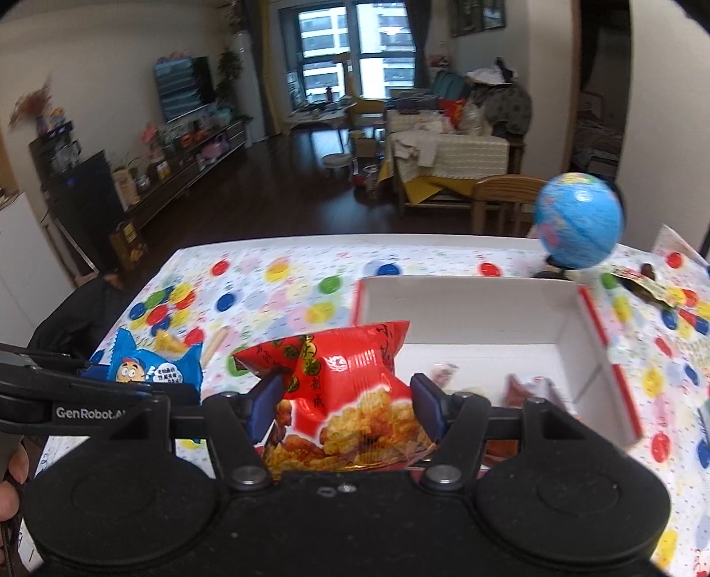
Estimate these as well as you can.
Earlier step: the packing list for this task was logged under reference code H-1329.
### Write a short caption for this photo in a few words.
Gripper holding a red snack packet

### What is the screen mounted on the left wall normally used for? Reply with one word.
Watching

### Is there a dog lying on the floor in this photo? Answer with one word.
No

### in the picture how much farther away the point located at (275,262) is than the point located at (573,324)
0.253 m

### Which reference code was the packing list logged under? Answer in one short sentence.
The packing list was logged under H-1329.

